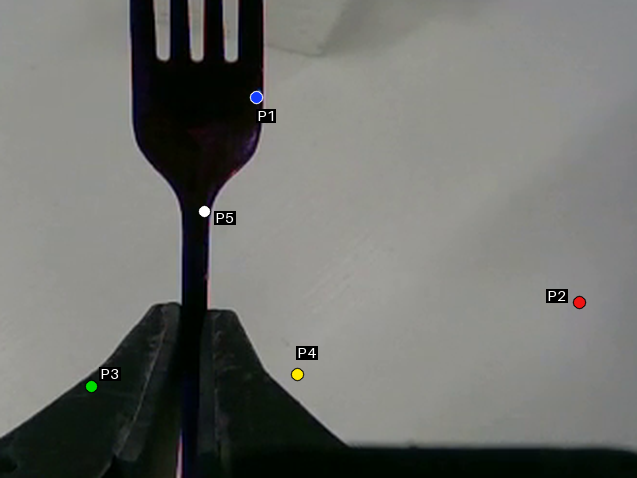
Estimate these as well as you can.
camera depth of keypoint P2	449mm
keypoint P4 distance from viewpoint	395mm
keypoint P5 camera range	138mm
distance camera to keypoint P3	98mm
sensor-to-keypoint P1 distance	134mm
